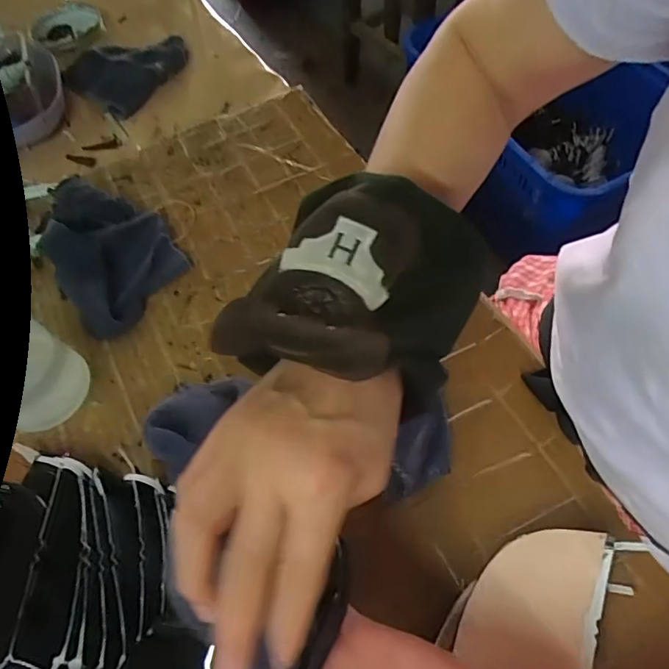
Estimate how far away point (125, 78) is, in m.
0.542
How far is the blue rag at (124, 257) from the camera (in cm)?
42.3
